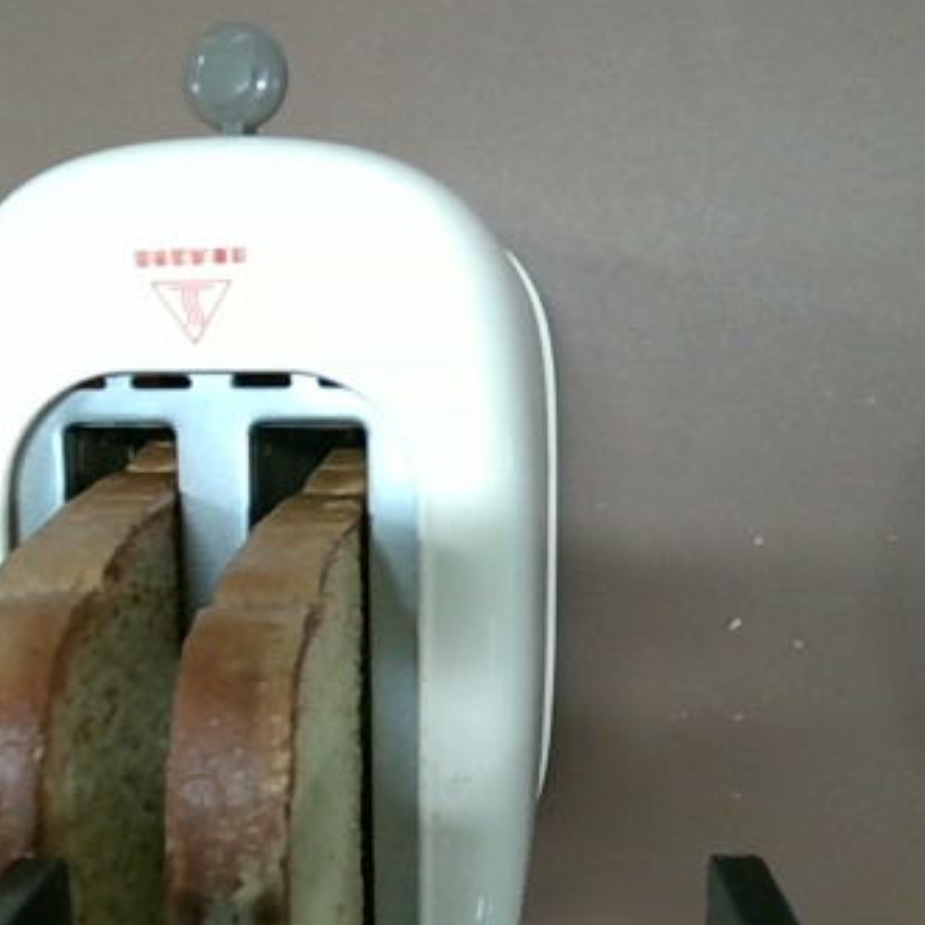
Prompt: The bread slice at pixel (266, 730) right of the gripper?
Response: no

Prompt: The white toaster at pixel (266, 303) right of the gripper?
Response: no

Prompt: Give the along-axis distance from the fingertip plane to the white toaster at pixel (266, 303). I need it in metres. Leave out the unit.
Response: 0.065

